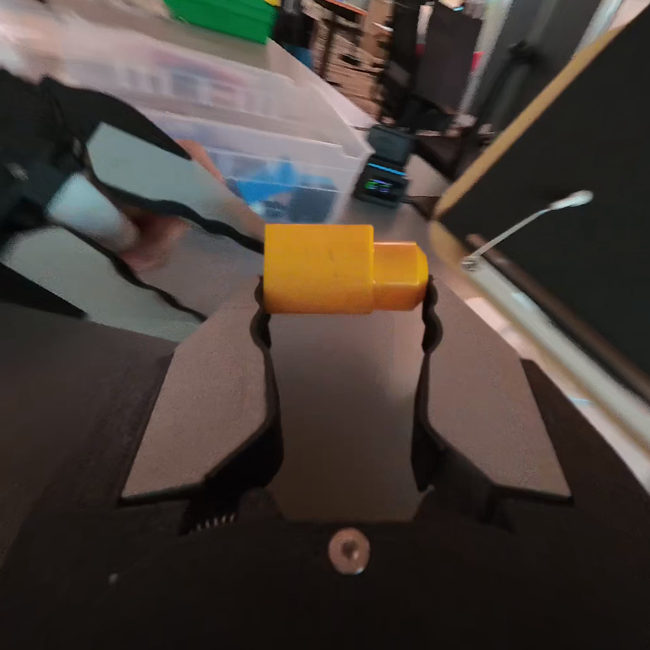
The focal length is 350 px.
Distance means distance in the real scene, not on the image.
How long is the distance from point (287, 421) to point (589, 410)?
29.7 cm

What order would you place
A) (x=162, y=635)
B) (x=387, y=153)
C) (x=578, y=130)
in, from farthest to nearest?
(x=387, y=153)
(x=578, y=130)
(x=162, y=635)

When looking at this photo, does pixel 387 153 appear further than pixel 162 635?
Yes

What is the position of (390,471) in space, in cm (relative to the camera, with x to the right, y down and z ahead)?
(4.6, 9.8, 23.9)

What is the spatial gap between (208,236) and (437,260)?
0.926 ft

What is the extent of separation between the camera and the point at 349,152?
387 mm

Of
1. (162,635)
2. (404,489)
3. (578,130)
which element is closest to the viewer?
(162,635)

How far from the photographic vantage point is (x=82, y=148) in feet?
0.52

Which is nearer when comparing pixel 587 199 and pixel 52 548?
pixel 52 548

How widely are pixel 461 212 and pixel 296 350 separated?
18.8 cm

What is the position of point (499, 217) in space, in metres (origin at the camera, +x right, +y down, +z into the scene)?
(0.148, -0.091, 0.279)

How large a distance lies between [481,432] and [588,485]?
19 mm

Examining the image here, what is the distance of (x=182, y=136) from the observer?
0.980ft

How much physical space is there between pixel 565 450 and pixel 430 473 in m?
0.03

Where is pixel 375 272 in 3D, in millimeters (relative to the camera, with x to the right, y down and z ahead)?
(18, -18, 120)

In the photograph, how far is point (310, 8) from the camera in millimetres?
4086

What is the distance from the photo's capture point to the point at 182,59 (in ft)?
1.37

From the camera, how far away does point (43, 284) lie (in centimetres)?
15.0

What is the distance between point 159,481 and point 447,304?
0.09 m

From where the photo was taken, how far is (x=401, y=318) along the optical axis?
350 mm

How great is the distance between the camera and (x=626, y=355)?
0.22 metres

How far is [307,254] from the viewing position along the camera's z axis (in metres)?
0.12
